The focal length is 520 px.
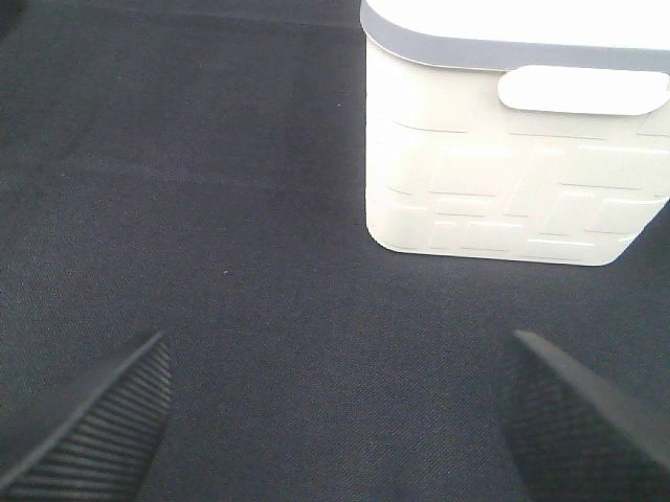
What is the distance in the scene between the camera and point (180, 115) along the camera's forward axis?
53.9cm

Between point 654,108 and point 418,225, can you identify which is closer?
point 654,108

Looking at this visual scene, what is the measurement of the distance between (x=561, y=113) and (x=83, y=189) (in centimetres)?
39.6

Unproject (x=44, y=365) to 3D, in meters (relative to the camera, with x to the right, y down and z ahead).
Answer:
(-0.204, 0.093, 0.372)

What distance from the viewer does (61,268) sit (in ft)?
1.383

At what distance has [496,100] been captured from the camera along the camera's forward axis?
29.3cm

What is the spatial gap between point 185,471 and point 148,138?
1.045ft

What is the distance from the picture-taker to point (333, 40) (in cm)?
62.9

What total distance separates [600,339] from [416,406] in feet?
0.492

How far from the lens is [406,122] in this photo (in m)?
0.315

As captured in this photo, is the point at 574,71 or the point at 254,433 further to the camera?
the point at 254,433

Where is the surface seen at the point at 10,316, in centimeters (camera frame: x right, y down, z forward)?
(-24.2, 6.2, 39.5)

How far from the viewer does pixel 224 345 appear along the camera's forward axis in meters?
0.383

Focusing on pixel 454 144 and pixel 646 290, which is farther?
pixel 646 290

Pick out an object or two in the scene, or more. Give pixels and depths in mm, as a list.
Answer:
- white bin (492,178): 346 mm

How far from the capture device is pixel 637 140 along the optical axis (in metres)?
0.308

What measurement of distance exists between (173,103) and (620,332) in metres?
0.464

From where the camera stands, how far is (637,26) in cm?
26.2
